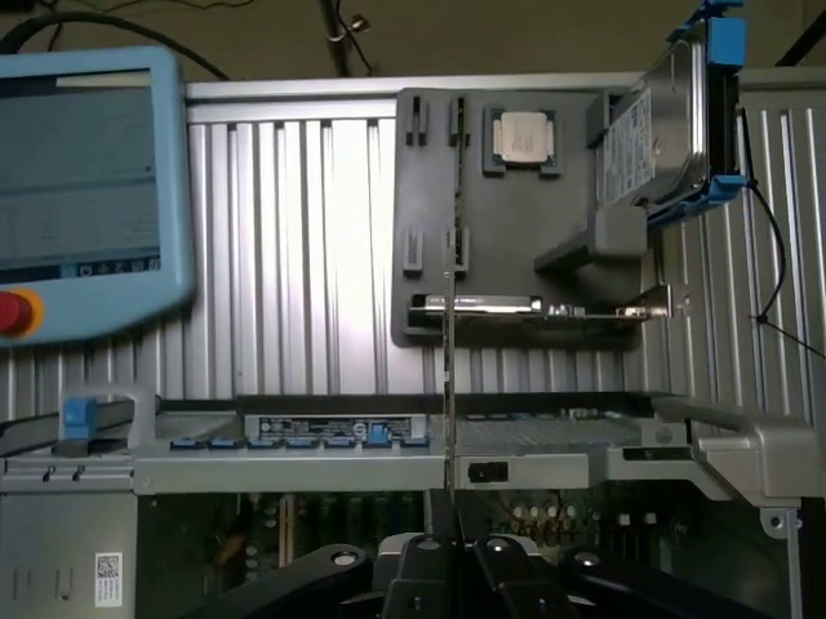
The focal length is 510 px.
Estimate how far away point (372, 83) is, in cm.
43.5
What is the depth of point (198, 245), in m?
0.422
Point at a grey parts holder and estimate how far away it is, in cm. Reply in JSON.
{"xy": [520, 199], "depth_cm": 42.4}
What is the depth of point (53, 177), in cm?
39.2
